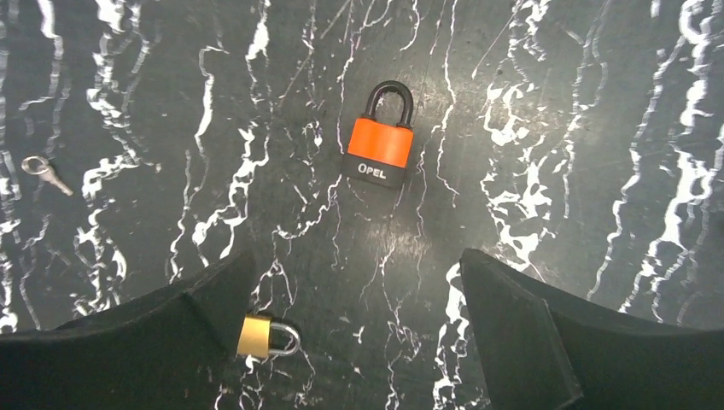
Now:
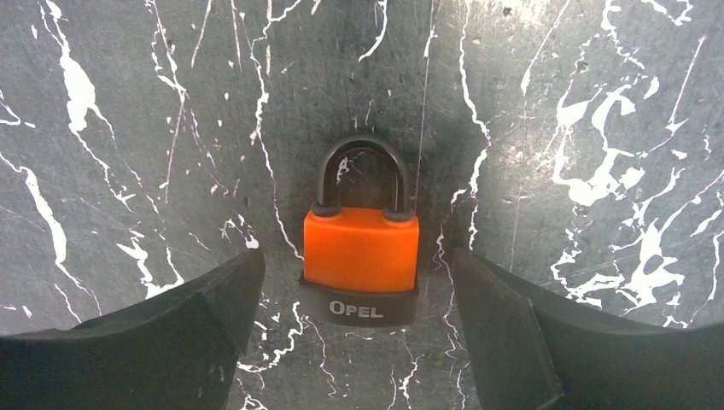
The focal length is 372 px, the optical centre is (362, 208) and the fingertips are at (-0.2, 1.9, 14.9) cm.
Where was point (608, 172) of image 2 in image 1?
[511, 127]
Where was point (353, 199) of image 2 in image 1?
[381, 121]
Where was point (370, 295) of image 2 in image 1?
[381, 163]
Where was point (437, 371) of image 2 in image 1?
[407, 252]
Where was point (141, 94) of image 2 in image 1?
[290, 47]
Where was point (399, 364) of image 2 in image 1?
[383, 244]
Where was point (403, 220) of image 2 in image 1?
[406, 128]
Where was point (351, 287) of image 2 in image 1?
[372, 157]
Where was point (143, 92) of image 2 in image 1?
[292, 46]
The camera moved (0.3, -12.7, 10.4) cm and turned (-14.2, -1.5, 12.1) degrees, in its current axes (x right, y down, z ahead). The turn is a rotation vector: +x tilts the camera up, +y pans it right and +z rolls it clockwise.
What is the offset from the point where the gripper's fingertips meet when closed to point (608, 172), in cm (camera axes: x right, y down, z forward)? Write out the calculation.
In image 1: (511, 127)
Lens distortion: small
Corrected for the turn = (511, 127) rotated by (14.2, 1.5, -12.1) degrees = (505, -14)
Parallax in y = -14 - 172 = -186 px
Pixels from centre = -14 - 208 = -222 px
Depth = (focal length * move down - pixels from centre * move ahead) / parallax = (372 * (-12.7) - (-222) * 10.4) / (-186) = (-4724.4 - (-2308.8)) / (-186) = -2415.6 / (-186) = 13.0 cm
Right of the camera = (x - centre x) * depth / focal length = (608 - 362) * 13.0 / 372 = 8.6 cm
Down from the camera = (y - centre y) * depth / focal length = (172 - 208) * 13.0 / 372 = -1.3 cm
Offset = (right, down, depth) - fingertips = (8.6, -1.3, 13.0) - (-0.2, 1.9, 14.9) = (8.8, -3.2, -1.9) cm
Between the fingers? no
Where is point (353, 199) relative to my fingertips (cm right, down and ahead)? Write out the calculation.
In image 1: (381, 121)
Lens distortion: small
Corrected for the turn = (381, 121) rotated by (14.2, 1.5, -12.1) degrees = (362, 13)
Parallax in y = 13 - 199 = -186 px
Pixels from centre = 13 - 208 = -195 px
Depth = (focal length * move down - pixels from centre * move ahead) / parallax = (372 * (-12.7) - (-195) * 10.4) / (-186) = (-4724.4 - (-2028)) / (-186) = -2696.4 / (-186) = 14.5 cm
Right of the camera = (x - centre x) * depth / focal length = (353 - 362) * 14.5 / 372 = -0.4 cm
Down from the camera = (y - centre y) * depth / focal length = (199 - 208) * 14.5 / 372 = -0.4 cm
Offset = (right, down, depth) - fingertips = (-0.4, -0.4, 14.5) - (-0.2, 1.9, 14.9) = (-0.2, -2.3, -0.4) cm
Between the fingers? maybe
